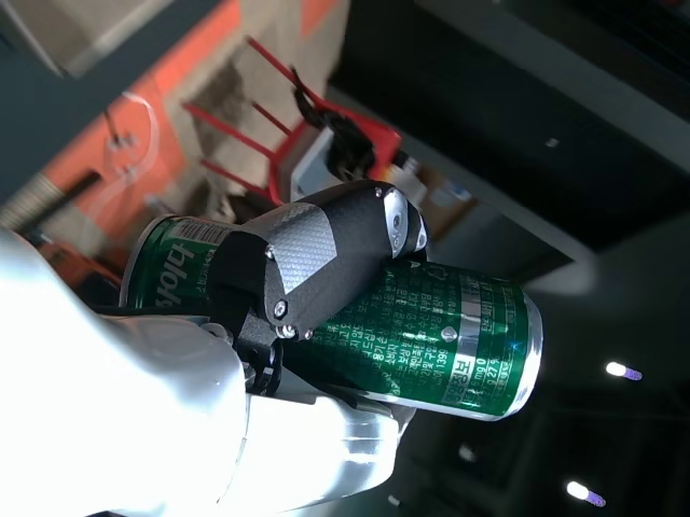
(1) From where the camera stands, is the red chair seen at (283, 159) or the spot at pixel (150, 40) closer?
a) the red chair seen at (283, 159) b) the spot at pixel (150, 40)
Solution: b
(2) I need the actual distance from the spot at pixel (662, 177) to the red chair seen at (283, 159), not the on-screen one.
a) 2.54 m b) 4.44 m
Solution: a
(3) The spot at pixel (344, 126) is how far from the camera?
a) 1.87 m b) 1.25 m
Solution: a
(4) Is the spot at pixel (469, 167) more in the foreground than the spot at pixel (646, 73)?
a) No b) Yes
Solution: a
(5) I'm trying to figure out if the spot at pixel (662, 177) or the spot at pixel (544, 203) is closer to the camera. Which?
a) the spot at pixel (662, 177) b) the spot at pixel (544, 203)
Solution: a
(6) distance camera the spot at pixel (316, 65)
a) 4.99 m b) 2.80 m
Solution: b
